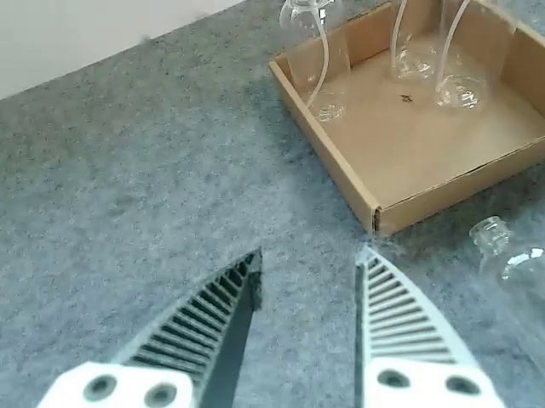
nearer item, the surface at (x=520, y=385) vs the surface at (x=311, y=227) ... the surface at (x=520, y=385)
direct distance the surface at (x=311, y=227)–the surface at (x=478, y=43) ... 19 centimeters
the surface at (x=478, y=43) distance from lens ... 29 centimeters
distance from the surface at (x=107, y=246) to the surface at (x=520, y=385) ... 27 centimeters
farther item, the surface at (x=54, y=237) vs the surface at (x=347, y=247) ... the surface at (x=54, y=237)
